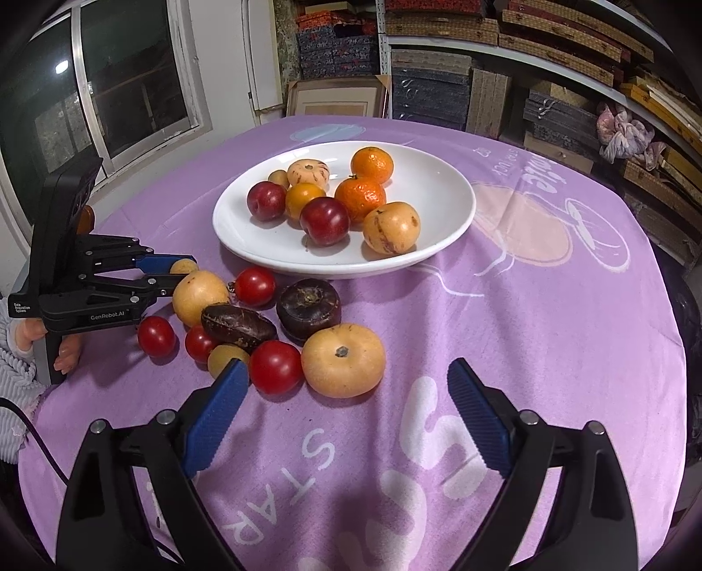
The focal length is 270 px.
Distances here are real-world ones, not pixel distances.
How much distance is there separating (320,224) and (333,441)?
150 mm

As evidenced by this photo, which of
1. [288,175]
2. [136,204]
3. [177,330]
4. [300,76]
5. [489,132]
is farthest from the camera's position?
[300,76]

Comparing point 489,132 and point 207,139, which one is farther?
point 207,139

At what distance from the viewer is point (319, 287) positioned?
179 millimetres

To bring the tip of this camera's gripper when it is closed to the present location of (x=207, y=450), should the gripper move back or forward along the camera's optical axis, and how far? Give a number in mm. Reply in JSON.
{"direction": "back", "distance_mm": 62}

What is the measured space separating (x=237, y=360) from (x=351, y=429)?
0.245 feet

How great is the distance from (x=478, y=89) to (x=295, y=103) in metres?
1.030

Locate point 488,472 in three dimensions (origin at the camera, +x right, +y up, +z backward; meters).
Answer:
(0.077, -0.101, -0.107)

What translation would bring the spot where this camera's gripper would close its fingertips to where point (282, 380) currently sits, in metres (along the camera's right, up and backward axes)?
(-0.037, -0.014, -0.010)

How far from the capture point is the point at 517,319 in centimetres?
17.2

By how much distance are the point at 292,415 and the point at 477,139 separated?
600mm

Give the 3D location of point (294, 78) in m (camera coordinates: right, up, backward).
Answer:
(-0.336, 1.337, -1.309)

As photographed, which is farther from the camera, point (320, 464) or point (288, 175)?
point (288, 175)

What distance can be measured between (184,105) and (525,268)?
5.364ft

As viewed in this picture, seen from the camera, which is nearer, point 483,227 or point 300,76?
point 483,227

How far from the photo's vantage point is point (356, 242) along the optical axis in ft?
0.745

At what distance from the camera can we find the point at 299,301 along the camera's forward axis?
171 mm

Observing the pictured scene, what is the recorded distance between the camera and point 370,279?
0.208 meters

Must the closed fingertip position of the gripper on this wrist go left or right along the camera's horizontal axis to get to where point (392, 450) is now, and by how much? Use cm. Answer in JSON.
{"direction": "right", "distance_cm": 2.2}

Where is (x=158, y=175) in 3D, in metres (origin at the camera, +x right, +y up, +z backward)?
(-0.937, 0.560, -1.008)

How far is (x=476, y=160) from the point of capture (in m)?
0.376

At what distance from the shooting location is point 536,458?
0.155ft

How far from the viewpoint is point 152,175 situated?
980 mm

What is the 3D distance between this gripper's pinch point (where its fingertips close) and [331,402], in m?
0.036

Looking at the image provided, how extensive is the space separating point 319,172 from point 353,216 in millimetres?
86

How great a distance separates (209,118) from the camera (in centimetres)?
109.8

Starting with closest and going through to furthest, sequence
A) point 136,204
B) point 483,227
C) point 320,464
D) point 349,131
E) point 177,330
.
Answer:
1. point 320,464
2. point 177,330
3. point 483,227
4. point 136,204
5. point 349,131
